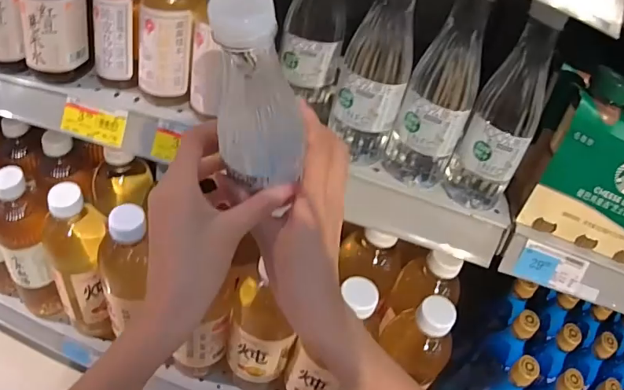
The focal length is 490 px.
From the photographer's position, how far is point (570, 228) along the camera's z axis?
0.435m

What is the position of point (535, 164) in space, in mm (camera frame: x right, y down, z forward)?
(221, -32, 441)

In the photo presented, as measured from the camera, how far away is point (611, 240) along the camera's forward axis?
42.4cm

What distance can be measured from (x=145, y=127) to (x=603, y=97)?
17.04 inches

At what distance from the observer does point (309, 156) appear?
316 millimetres

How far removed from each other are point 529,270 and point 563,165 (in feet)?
0.384

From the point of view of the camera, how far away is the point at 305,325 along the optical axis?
312mm

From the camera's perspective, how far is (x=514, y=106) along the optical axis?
0.377 metres

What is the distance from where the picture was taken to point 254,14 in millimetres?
223

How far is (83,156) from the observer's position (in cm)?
57.1

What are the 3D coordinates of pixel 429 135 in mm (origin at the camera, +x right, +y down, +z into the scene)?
(103, -52, 410)

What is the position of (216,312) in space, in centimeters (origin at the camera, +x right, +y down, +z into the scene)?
(-10.6, 13.1, 52.5)

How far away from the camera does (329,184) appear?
325 millimetres

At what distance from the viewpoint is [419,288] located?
0.561 metres
